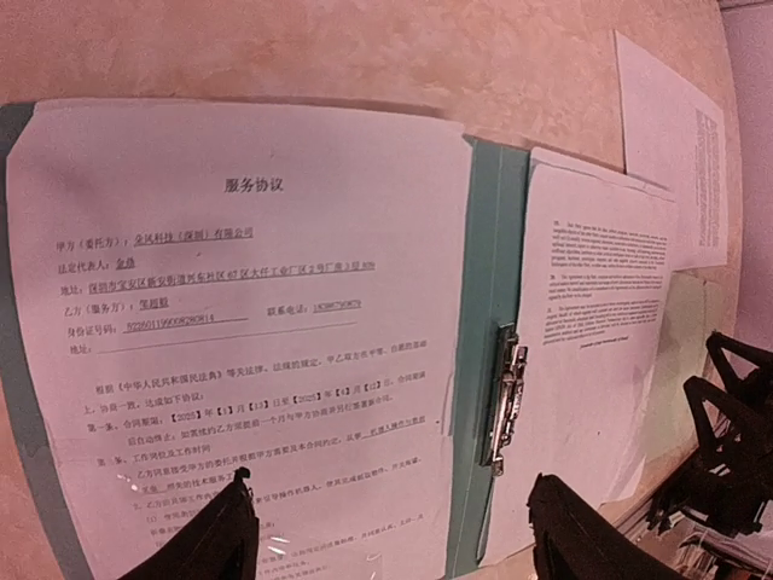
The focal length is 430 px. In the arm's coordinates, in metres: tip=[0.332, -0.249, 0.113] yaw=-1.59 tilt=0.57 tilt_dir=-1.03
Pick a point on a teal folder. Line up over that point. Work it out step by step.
Teal folder: pixel (500, 168)
Spot straight below the gripper: (277, 370)
Error right in the picture ≈ 0.133 m
Error up in the picture ≈ 0.096 m
Picture right, in the arm's axes = (cos(yaw), sin(yaw)) = (cos(-1.59), sin(-1.59)) = (-0.019, -1.000)
Picture up, in the arm's axes = (-sin(yaw), cos(yaw)) = (1.000, -0.019)
Move = error right × picture right + error up × picture up = 0.133 × (-0.019, -1.000) + 0.096 × (1.000, -0.019) = (0.093, -0.135) m
Target = tip + move = (0.332, -0.249) + (0.093, -0.135) = (0.425, -0.384) m
Length of the move = √(0.093² + (-0.135)²) = 0.164 m
Lined up before the move (within 0.02 m)? 0.164 ≥ 0.02, so no
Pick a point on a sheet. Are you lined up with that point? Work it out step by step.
Sheet: pixel (672, 123)
Spot straight below the gripper: (277, 370)
Error right in the picture ≈ 0.381 m
Error up in the picture ≈ 0.167 m
Picture right, in the arm's axes = (cos(yaw), sin(yaw)) = (cos(-1.59), sin(-1.59)) = (-0.019, -1.000)
Picture up, in the arm's axes = (-sin(yaw), cos(yaw)) = (1.000, -0.019)
Move = error right × picture right + error up × picture up = 0.381 × (-0.019, -1.000) + 0.167 × (1.000, -0.019) = (0.160, -0.384) m
Target = tip + move = (0.332, -0.249) + (0.160, -0.384) = (0.492, -0.633) m
Length of the move = √(0.160² + (-0.384)²) = 0.416 m
Lined up (within 0.02 m)? 0.416 ≥ 0.02, so no
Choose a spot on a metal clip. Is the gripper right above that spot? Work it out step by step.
Metal clip: pixel (511, 355)
Spot straight below the gripper: (277, 370)
Error right in the picture ≈ 0.140 m
Error up in the picture ≈ -0.016 m, ignoring height (the point only appears above the landing spot because of the viewpoint)
Picture right, in the arm's axes = (cos(yaw), sin(yaw)) = (cos(-1.59), sin(-1.59)) = (-0.019, -1.000)
Picture up, in the arm's axes = (-sin(yaw), cos(yaw)) = (1.000, -0.019)
Move = error right × picture right + error up × picture up = 0.140 × (-0.019, -1.000) + (-0.016) × (1.000, -0.019) = (-0.019, -0.140) m
Target = tip + move = (0.332, -0.249) + (-0.019, -0.140) = (0.313, -0.389) m
Length of the move = √((-0.019)² + (-0.140)²) = 0.141 m
Lined up (within 0.02 m)? 0.141 ≥ 0.02, so no
